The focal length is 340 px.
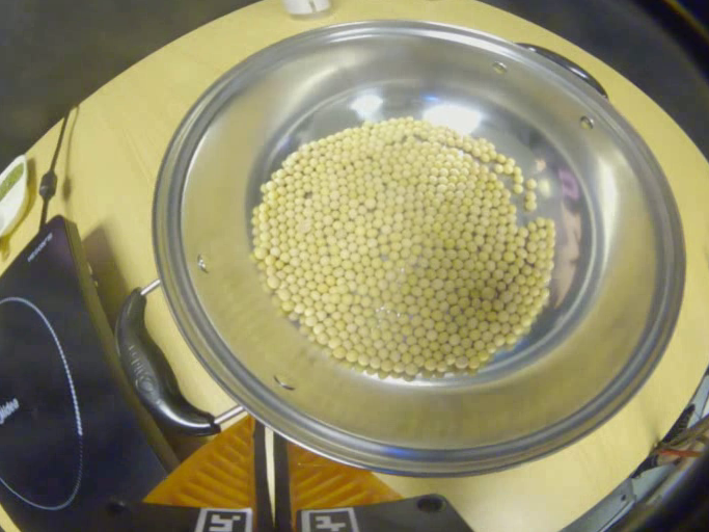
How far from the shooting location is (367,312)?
0.603 feet

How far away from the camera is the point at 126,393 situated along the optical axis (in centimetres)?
13.6

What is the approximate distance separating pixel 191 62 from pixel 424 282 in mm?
403

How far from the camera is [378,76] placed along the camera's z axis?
202 millimetres

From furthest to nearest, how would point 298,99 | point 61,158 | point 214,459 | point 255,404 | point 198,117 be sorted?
point 61,158
point 298,99
point 198,117
point 255,404
point 214,459

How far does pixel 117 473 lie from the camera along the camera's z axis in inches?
4.51

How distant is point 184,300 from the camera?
130 mm

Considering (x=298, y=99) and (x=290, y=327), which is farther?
(x=298, y=99)

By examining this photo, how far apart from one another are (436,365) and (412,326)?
27 millimetres

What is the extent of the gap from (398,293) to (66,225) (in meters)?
0.236

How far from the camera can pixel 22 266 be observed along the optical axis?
16.0 cm

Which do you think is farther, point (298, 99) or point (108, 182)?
point (108, 182)

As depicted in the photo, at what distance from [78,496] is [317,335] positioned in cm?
20.4

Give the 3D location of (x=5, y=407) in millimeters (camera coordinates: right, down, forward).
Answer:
(-253, 126, 121)

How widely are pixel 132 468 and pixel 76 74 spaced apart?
1.821ft

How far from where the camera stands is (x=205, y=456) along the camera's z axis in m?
0.090

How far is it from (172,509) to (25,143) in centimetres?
58.8

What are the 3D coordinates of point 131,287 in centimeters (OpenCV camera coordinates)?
(-16.2, 1.7, 20.3)

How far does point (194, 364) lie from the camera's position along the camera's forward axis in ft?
0.598

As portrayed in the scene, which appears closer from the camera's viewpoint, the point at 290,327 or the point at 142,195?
the point at 290,327

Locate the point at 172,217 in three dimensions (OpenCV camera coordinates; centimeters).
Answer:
(-8.8, -2.8, 14.5)

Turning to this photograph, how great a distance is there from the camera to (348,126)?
0.709ft

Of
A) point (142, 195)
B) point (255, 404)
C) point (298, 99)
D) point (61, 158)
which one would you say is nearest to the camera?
point (255, 404)
